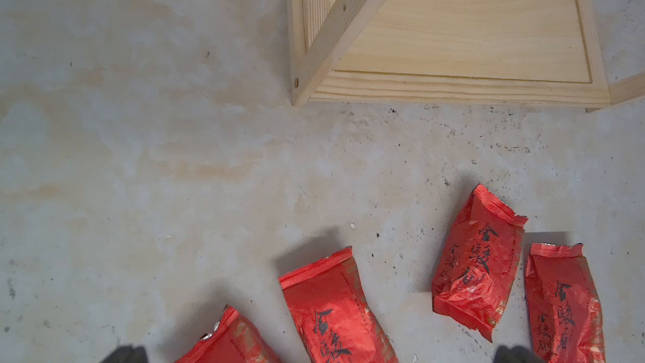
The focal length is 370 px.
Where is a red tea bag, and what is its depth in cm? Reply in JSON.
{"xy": [478, 264], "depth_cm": 26.8}
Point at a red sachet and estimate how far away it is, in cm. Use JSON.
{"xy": [346, 342], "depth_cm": 24.2}
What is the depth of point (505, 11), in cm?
32.7
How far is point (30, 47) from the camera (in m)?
0.235
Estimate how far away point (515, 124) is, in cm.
33.6
